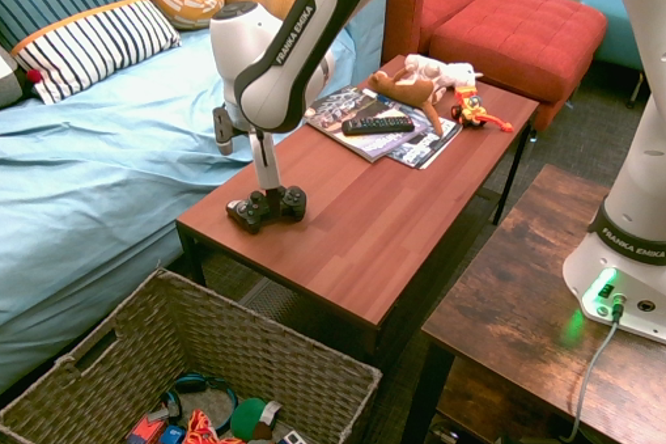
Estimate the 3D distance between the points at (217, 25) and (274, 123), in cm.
16.8
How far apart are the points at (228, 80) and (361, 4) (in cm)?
26.6
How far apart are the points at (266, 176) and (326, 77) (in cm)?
18.2
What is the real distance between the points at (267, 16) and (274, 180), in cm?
24.0
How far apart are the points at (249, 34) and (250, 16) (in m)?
0.02
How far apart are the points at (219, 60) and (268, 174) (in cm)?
18.0
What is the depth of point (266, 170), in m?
0.82
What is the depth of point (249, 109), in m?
0.68
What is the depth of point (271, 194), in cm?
90.3
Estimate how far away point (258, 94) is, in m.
0.67
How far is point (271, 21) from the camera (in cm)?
72.4
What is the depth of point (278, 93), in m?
0.66
